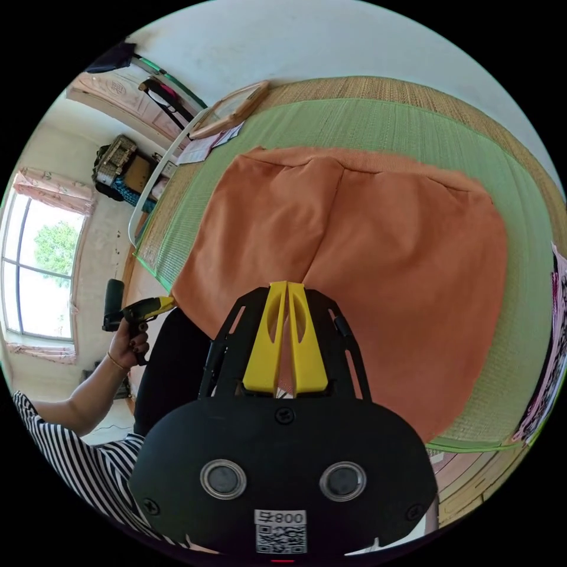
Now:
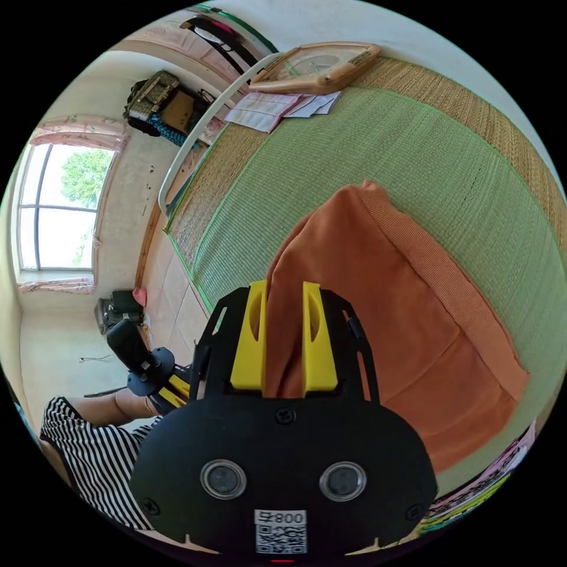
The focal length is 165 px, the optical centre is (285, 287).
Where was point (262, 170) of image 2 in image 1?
[201, 180]
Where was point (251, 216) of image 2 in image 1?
[195, 207]
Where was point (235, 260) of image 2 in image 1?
[186, 238]
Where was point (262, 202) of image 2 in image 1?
[202, 196]
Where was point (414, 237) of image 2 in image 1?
[283, 152]
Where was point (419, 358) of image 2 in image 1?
[320, 199]
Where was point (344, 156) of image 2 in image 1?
[247, 150]
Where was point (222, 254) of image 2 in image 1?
[177, 242]
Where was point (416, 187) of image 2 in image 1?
[290, 142]
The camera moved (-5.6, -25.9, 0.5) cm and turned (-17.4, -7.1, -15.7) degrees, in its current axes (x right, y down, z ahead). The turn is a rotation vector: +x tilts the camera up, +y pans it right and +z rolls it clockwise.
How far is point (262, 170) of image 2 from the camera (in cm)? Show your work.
Same point in image 1: (201, 180)
Lens distortion: too large to triangulate
Depth by eye: about 32.8 cm
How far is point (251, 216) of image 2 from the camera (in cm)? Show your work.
Same point in image 1: (195, 207)
Lens distortion: too large to triangulate
Depth by eye: about 34.3 cm
